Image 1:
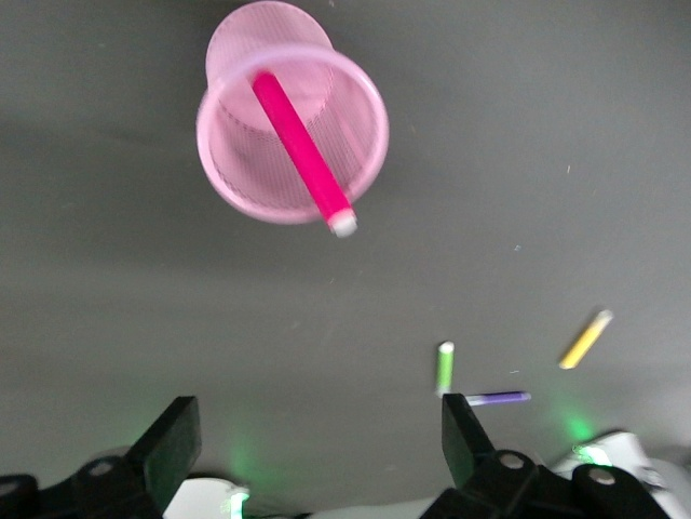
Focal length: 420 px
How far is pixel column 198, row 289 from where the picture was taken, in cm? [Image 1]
37.0 cm.
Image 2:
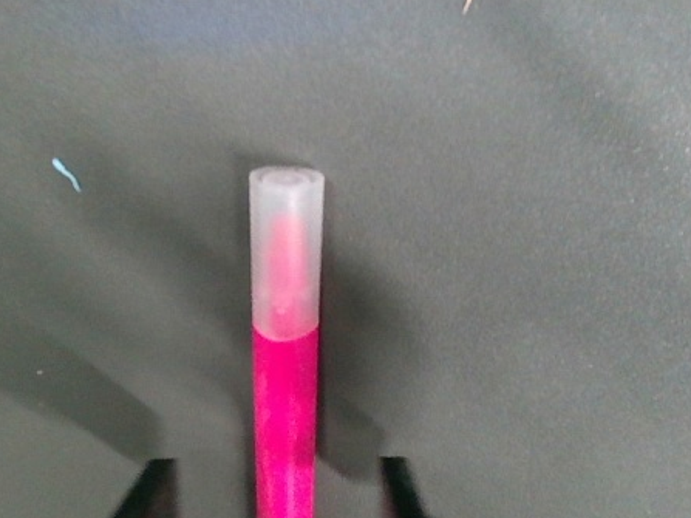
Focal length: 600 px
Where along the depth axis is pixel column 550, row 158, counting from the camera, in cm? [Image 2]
12.7 cm from the camera.
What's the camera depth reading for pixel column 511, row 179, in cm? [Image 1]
That's 37.6 cm.
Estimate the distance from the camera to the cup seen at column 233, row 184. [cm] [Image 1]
Roughly 21.4 cm.
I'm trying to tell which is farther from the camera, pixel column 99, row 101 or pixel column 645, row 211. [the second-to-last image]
Pixel column 645, row 211 is further.
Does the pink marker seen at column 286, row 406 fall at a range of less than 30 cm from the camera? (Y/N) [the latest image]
Y.
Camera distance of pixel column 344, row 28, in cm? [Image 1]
25.6 cm, roughly.
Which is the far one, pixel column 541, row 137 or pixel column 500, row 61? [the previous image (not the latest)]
Pixel column 541, row 137 is farther.
